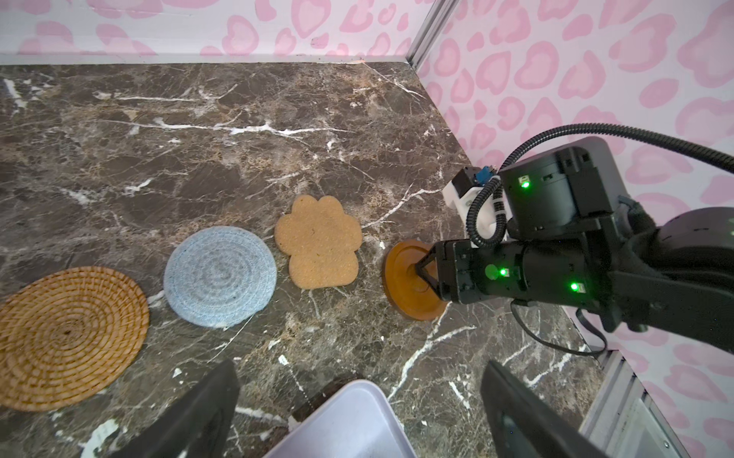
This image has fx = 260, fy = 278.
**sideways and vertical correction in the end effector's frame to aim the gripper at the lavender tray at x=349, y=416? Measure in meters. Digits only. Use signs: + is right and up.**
-0.006, -0.203

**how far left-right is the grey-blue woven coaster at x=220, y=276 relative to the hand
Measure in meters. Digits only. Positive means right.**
-0.144

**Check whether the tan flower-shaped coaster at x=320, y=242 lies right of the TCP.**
No.

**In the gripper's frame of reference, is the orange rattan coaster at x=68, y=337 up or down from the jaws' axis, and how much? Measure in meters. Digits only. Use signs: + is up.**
-0.087

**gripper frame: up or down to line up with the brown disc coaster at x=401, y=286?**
down

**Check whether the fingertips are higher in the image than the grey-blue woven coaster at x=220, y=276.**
No.

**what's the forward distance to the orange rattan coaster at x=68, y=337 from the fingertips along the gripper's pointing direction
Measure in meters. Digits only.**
0.097

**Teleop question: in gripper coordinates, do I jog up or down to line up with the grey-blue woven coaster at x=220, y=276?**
down

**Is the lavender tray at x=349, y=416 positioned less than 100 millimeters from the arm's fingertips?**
No.

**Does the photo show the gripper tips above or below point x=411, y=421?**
Above.

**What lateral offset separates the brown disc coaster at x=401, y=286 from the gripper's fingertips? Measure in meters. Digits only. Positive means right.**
0.064

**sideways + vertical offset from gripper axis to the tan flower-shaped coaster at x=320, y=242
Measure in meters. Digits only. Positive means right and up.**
-0.044, -0.077

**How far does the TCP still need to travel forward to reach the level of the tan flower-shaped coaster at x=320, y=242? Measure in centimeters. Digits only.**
23.1

